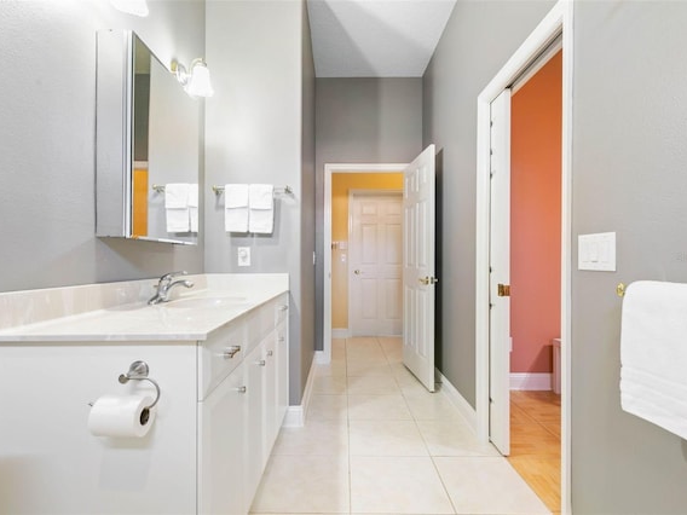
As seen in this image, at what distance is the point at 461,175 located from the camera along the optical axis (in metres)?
2.38

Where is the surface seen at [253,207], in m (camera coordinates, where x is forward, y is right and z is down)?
(2.07, -0.55, -0.31)

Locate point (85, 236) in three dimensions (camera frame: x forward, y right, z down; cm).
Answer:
(116, -90, -7)

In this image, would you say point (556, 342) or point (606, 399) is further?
point (556, 342)

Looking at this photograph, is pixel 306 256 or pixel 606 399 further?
pixel 306 256

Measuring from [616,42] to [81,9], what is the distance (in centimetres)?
174

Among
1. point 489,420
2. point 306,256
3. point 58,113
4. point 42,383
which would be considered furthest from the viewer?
point 306,256

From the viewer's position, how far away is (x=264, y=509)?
1408 mm

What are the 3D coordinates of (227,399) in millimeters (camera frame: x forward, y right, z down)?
(1017, -349, 428)

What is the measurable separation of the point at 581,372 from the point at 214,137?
7.32 ft

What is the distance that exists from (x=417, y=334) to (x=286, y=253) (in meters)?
1.51

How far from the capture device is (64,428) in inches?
31.5

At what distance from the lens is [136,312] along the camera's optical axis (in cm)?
118

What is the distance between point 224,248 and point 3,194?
131 centimetres

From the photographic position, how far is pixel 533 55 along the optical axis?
153cm

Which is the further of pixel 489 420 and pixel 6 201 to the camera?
pixel 489 420

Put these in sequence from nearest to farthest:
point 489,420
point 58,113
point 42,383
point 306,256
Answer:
1. point 42,383
2. point 58,113
3. point 489,420
4. point 306,256

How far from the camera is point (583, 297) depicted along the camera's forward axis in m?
1.20

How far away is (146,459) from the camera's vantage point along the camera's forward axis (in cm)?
82

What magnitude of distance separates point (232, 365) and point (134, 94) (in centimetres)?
115

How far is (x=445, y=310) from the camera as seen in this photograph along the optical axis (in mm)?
2749

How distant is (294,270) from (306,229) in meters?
0.46

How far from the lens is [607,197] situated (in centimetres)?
111
